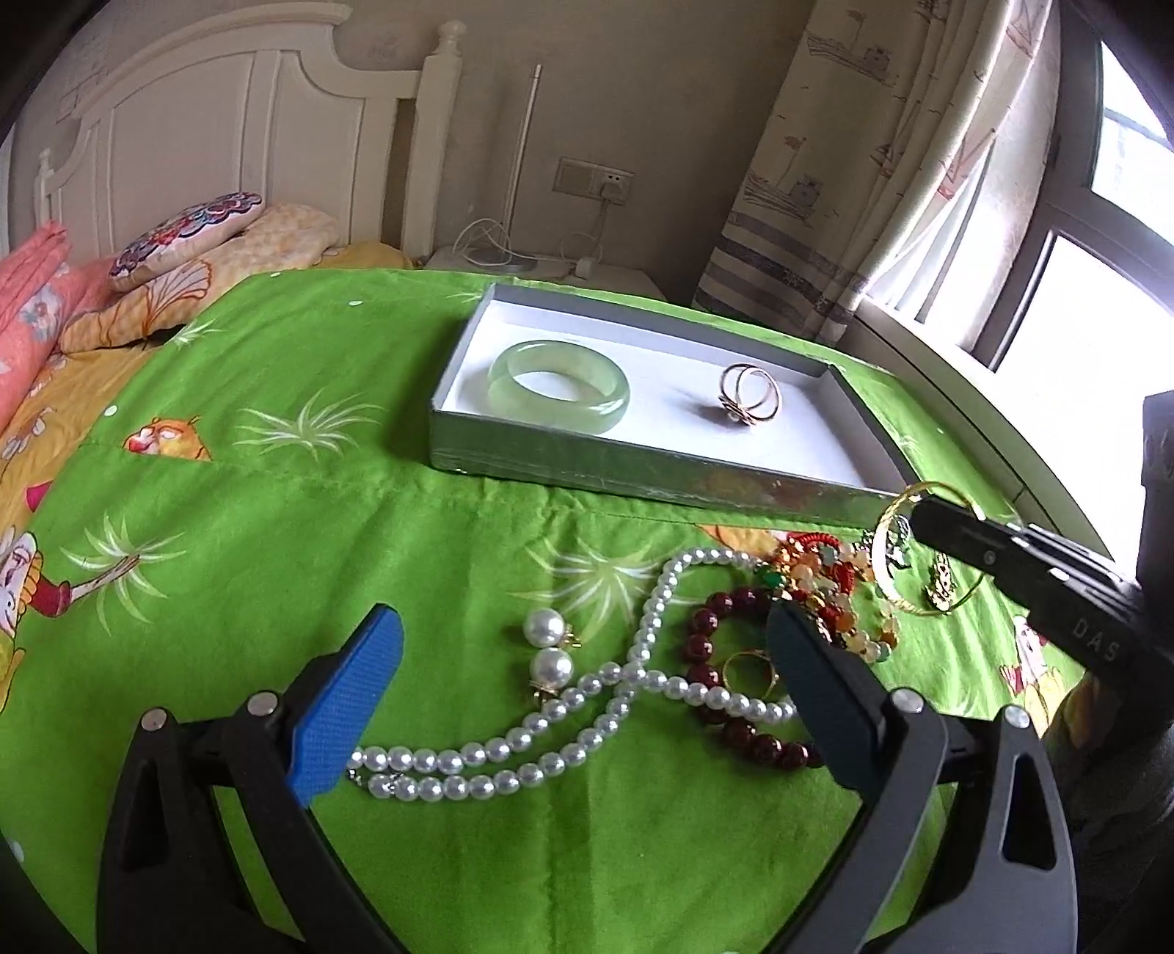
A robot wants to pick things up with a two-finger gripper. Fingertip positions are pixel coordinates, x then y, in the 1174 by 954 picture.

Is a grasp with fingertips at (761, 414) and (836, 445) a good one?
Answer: No

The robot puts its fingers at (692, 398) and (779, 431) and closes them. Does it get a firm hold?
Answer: Yes

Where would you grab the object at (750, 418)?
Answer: [[709, 415], [759, 414]]

